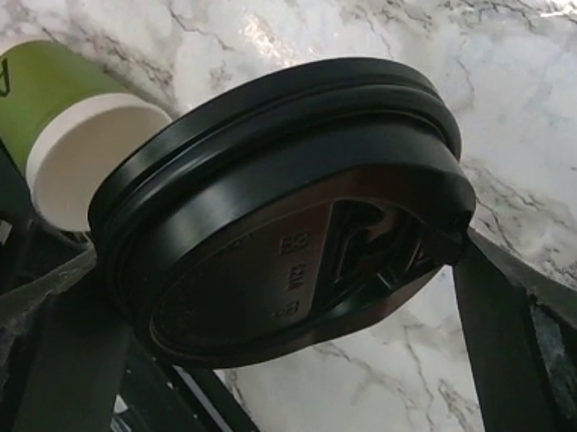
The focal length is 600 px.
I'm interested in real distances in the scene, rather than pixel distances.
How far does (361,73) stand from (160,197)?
0.042m

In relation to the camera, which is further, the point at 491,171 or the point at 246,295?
the point at 491,171

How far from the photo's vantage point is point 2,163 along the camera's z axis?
1.539ft

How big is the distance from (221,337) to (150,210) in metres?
0.046

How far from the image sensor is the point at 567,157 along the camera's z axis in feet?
0.838

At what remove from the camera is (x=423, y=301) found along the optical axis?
0.302m

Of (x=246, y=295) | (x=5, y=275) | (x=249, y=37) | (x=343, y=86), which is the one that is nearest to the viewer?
(x=343, y=86)

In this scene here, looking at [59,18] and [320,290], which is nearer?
[320,290]

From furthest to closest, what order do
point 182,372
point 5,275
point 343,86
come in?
point 182,372, point 5,275, point 343,86

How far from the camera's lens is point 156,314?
117 mm

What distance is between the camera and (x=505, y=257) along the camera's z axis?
119 mm

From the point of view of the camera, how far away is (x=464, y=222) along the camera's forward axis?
0.430 feet

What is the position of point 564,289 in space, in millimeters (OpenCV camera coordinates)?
(48, 13, 101)

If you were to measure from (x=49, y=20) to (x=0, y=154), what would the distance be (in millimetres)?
117

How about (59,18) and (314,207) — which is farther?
(59,18)

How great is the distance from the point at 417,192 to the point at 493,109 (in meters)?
0.177

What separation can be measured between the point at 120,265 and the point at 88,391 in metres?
0.026

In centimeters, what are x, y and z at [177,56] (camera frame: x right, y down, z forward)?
(-6.8, -9.8, 36.2)

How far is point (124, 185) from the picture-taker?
10.3cm

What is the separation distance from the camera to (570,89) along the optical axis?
0.821ft

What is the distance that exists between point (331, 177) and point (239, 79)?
255 mm

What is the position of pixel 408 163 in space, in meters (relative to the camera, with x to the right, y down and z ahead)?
(0.022, -0.009, 0.106)

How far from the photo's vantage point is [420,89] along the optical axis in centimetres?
11.6
